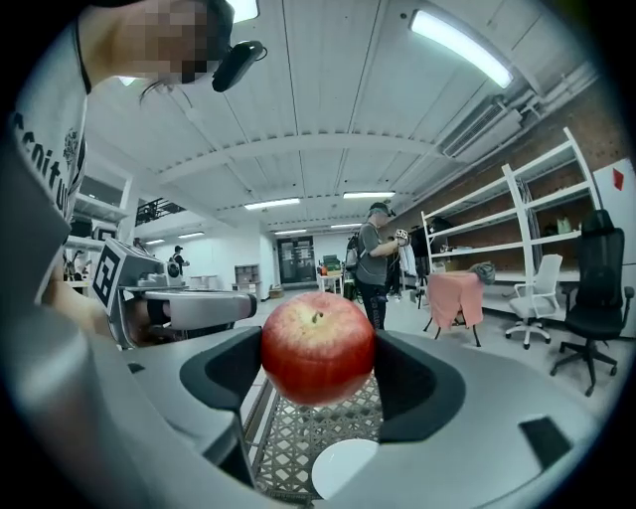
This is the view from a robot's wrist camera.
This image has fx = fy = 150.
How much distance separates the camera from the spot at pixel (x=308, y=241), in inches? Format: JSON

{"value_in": 214}

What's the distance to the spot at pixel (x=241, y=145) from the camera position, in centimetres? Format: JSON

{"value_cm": 169}

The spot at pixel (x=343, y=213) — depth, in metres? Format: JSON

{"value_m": 4.92}

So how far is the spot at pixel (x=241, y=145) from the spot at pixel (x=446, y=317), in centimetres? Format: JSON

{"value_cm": 318}

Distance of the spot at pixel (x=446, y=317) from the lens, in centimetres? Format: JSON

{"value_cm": 110}

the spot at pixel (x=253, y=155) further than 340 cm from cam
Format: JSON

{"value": false}

